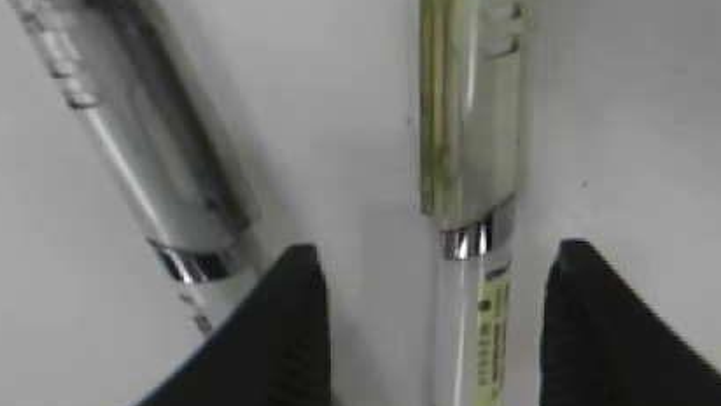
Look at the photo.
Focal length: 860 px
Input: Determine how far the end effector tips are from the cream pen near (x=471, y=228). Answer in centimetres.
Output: 1.3
